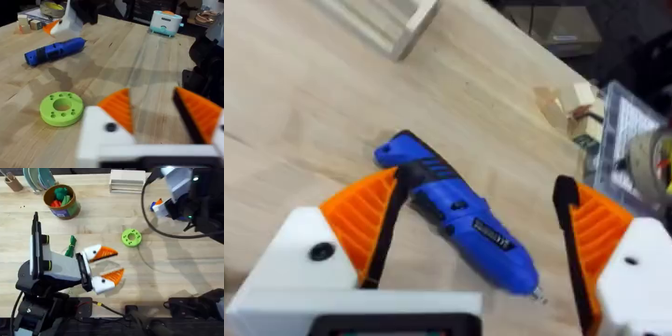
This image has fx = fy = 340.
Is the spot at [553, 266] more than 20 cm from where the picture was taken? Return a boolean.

true

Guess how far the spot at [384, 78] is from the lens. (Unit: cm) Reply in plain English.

Looks like 36.3 cm.

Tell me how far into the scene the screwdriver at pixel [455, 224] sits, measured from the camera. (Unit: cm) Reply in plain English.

31.7 cm.

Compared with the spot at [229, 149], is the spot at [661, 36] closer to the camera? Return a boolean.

false

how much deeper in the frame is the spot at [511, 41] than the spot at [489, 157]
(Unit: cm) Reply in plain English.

7.0 cm farther.

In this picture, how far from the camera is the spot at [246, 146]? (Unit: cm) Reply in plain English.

29.2 cm, roughly.

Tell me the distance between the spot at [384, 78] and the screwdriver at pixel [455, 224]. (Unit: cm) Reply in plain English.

17.0 cm

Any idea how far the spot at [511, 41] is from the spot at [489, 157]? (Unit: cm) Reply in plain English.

Close to 18.2 cm.

